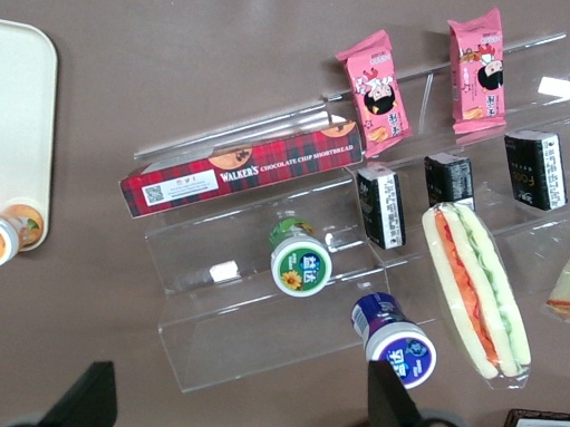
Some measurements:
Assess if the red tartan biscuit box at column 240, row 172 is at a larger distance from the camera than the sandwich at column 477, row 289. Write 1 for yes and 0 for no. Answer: 1
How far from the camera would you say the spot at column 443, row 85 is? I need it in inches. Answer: The spot at column 443, row 85 sits about 20.8 inches away.
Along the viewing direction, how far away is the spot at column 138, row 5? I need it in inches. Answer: Looks like 18.7 inches.
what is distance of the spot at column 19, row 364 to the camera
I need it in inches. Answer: Close to 22.3 inches.
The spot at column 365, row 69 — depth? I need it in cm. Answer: About 45.1 centimeters from the camera.
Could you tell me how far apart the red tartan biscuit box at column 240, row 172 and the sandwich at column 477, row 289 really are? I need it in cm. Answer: approx 23.7 centimeters
